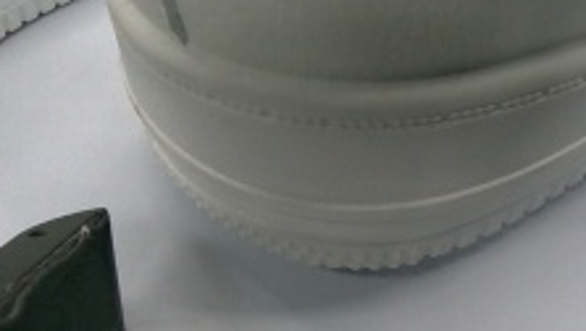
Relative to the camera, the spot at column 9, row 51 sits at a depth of 0.19m.
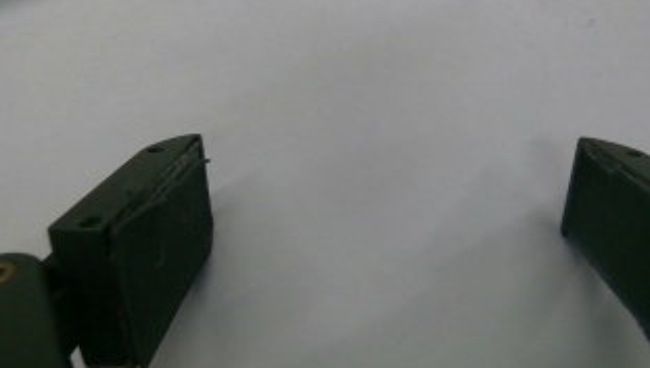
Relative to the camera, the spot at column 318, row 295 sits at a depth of 0.10m.
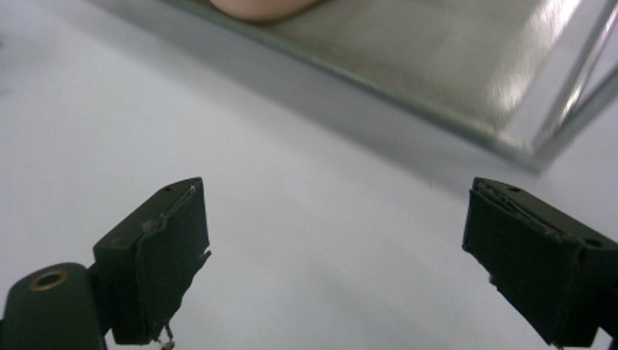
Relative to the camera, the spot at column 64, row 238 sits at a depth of 0.19m.
